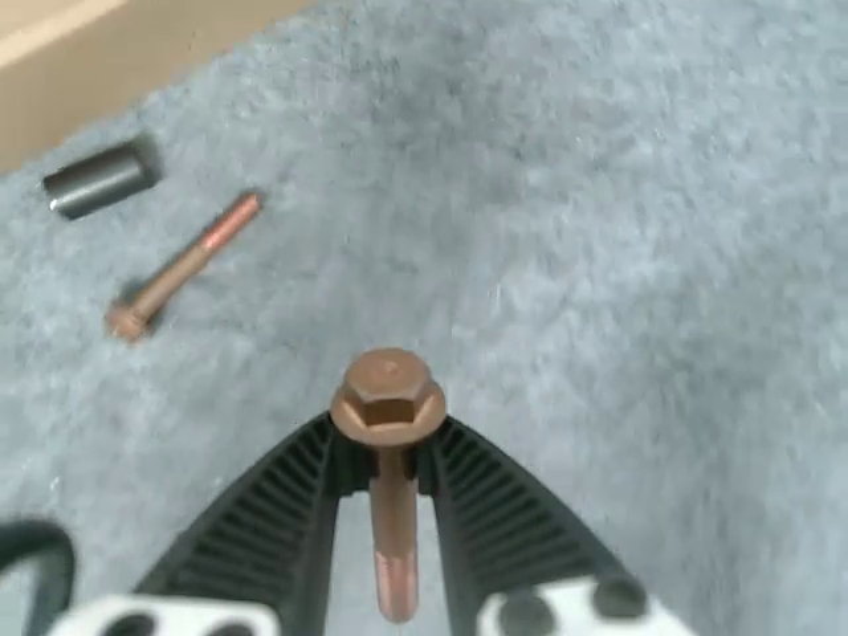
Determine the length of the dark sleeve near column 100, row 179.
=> 42mm
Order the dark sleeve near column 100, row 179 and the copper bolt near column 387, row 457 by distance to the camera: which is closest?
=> the copper bolt
